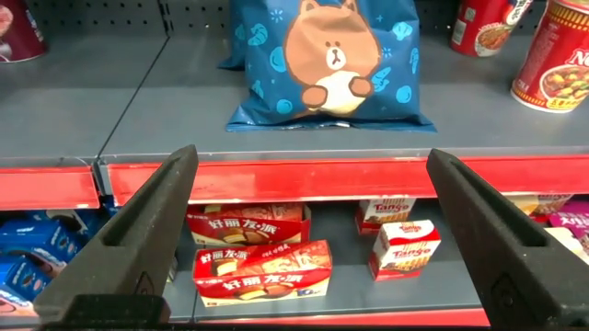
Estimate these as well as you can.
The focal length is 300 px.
| the orange box seen at (264, 272) span | 24 cm |
| distant one of the grey shelf deck seen at (68, 90), the orange box seen at (264, 272) | the orange box |
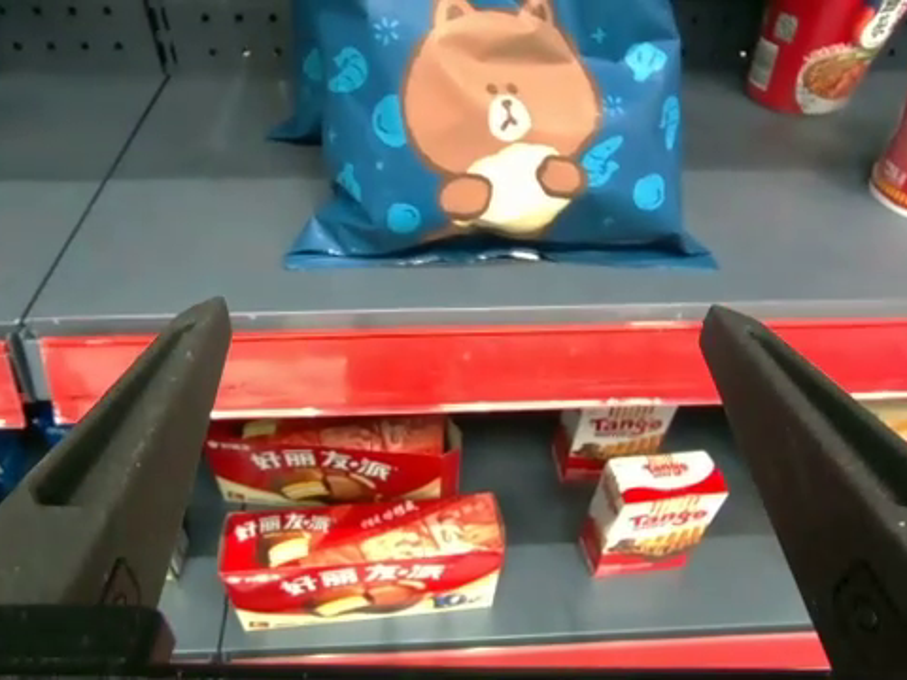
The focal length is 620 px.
| distant one of the grey shelf deck seen at (212, 195), the orange box seen at (342, 563) | the orange box |
